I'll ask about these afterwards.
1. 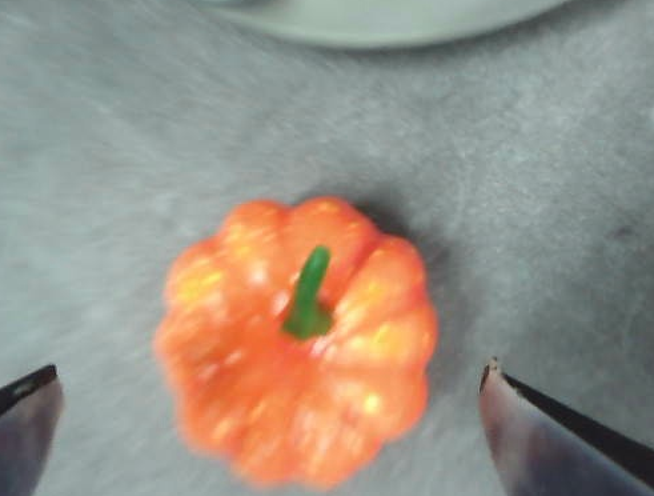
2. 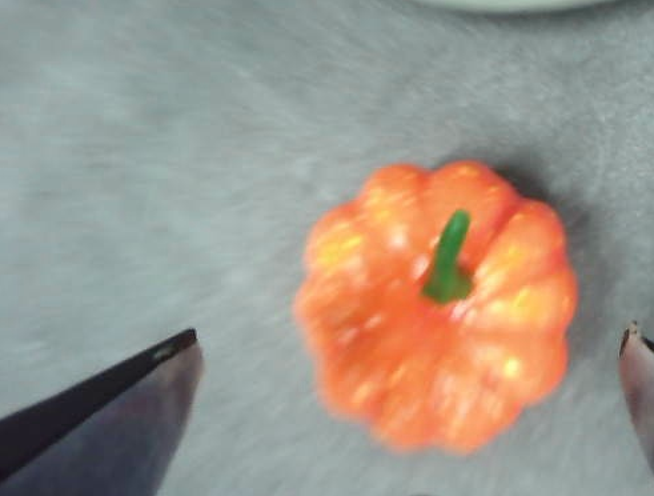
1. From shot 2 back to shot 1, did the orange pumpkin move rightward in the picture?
no
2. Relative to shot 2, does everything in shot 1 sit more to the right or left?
left
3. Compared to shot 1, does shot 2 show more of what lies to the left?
yes
